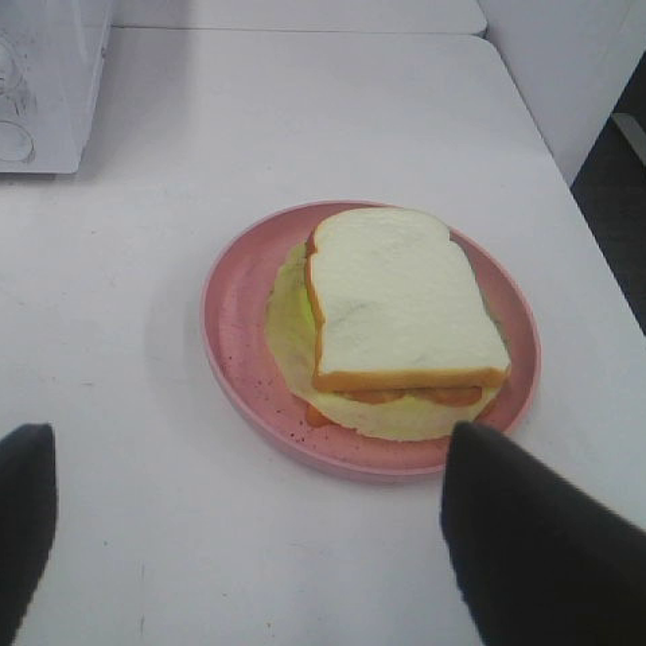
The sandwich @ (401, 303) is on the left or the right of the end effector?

Right, as far as I can tell.

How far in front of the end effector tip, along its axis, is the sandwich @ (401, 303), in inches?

Around 10.4 inches to go.

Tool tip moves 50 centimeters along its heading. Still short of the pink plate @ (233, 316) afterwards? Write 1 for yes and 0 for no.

0

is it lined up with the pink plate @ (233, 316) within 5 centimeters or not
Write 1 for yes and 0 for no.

0

